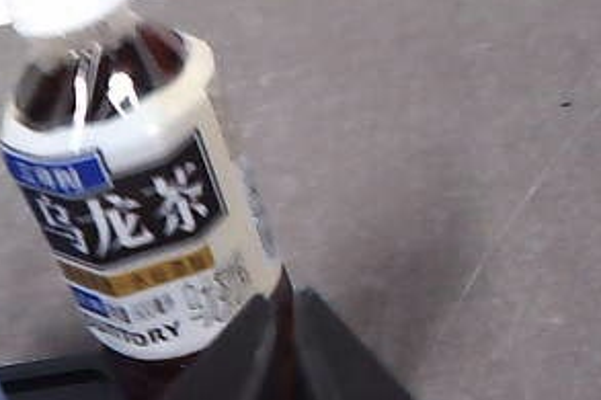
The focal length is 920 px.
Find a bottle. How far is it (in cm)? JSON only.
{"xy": [124, 165], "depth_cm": 23.3}
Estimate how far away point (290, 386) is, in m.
0.120
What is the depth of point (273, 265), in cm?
28.2
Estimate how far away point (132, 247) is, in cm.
24.3
